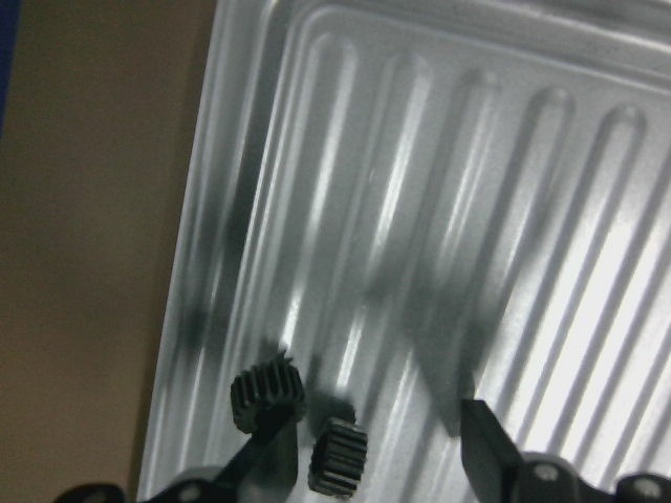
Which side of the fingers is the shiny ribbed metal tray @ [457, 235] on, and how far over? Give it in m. The sideways correction needed to align the end effector with the shiny ribbed metal tray @ [457, 235] is 0.022 m to the right.
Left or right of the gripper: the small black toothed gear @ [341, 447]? Compared with the jaws, the small black toothed gear @ [341, 447] is off to the left.
